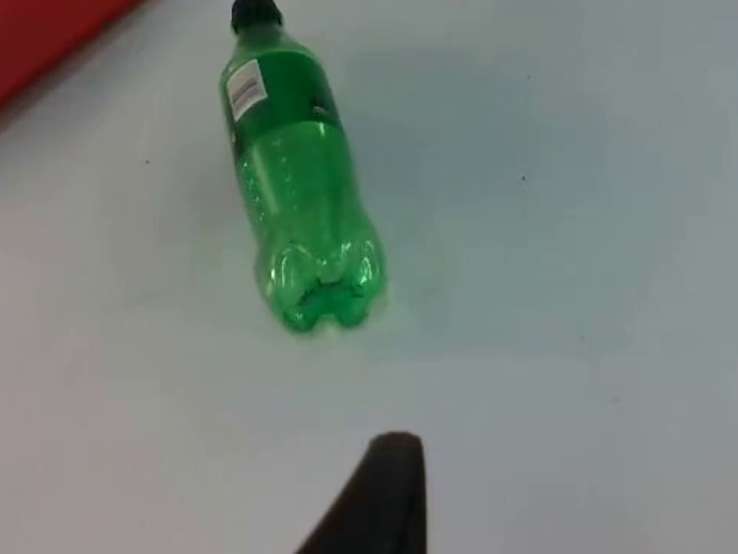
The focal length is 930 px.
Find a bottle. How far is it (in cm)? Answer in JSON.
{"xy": [319, 267], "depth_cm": 43.4}
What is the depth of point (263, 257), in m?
0.44
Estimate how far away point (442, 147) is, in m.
0.55
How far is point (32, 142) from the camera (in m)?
0.56
